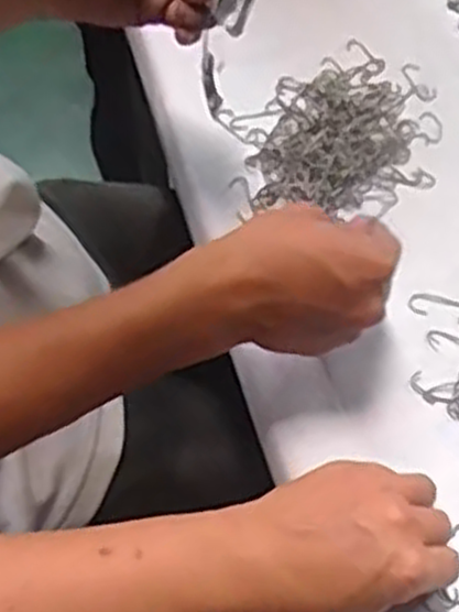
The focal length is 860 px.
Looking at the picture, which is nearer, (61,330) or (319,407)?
(61,330)

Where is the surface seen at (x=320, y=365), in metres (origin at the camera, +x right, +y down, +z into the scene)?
(0.056, 0.037, 0.521)

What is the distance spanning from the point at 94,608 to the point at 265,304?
17.4 centimetres

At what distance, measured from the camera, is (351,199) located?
61.9 centimetres

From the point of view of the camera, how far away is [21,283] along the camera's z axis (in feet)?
1.938

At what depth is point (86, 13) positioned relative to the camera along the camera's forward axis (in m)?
0.589

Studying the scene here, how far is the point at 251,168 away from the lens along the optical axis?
2.106 ft

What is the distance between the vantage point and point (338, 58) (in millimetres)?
730

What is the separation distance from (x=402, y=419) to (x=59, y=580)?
24.3 centimetres

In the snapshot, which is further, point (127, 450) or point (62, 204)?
point (62, 204)

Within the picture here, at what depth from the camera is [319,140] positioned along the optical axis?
2.146 feet

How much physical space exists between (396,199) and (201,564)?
35.6 cm

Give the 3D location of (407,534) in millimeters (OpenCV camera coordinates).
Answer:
(79, 101, 367)

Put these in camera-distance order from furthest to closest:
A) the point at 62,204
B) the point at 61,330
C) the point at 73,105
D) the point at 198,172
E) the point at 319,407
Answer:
the point at 73,105
the point at 62,204
the point at 198,172
the point at 319,407
the point at 61,330

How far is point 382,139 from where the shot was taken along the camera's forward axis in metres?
0.661

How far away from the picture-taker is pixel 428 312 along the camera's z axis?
55.5cm

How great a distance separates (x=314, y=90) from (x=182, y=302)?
1.102 feet

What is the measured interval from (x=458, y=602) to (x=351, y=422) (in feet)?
0.411

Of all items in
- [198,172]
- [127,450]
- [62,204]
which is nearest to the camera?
[127,450]

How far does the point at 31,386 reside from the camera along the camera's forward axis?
0.400m

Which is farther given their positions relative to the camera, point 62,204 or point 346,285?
point 62,204

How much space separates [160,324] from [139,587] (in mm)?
131

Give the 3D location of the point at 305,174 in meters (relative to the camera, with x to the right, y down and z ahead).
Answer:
(0.054, -0.092, 0.623)
